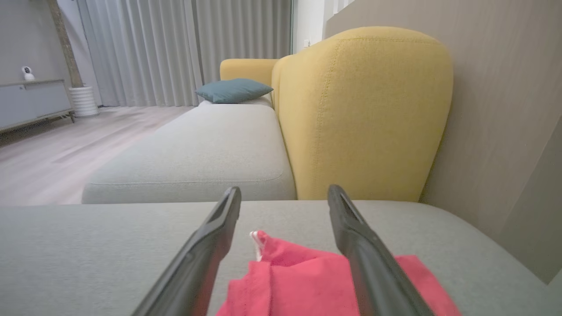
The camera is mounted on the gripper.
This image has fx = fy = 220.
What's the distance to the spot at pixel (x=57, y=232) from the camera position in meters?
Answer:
0.302 m
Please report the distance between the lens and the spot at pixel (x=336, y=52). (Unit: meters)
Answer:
0.413 m
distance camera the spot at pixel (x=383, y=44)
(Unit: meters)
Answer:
0.396 m
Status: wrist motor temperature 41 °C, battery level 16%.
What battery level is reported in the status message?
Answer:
The reported battery level is 16%.
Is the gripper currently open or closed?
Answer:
It is open.
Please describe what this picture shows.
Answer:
The picture shows two dark gripper fingers above a crumpled pinkish-red cloth on a grey seat, with a yellow backrest, a blue-grey pillow and grey curtains beyond.
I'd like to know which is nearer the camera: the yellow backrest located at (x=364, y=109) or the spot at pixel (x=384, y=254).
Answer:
The spot at pixel (x=384, y=254)
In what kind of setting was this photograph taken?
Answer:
The photograph was taken indoors, in what appears to be a living room.
